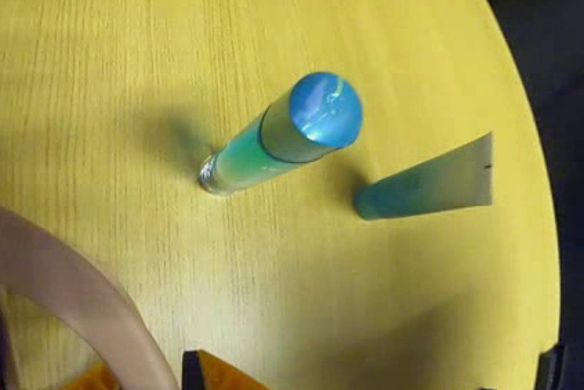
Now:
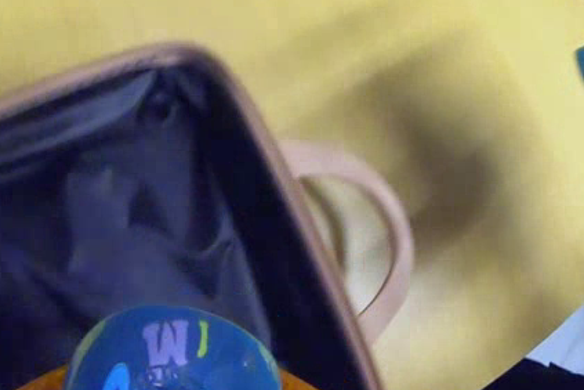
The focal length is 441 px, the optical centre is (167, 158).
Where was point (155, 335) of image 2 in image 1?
moved
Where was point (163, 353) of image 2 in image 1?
moved
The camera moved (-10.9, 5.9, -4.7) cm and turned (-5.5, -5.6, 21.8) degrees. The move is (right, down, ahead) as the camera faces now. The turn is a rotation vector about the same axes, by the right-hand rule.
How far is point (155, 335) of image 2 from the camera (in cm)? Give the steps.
Match in image 1: it moved, so can't triangulate
Estimated depth ≈ 9.3 cm
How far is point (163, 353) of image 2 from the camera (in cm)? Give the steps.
Match in image 1: it moved, so can't triangulate
Estimated depth ≈ 8.9 cm
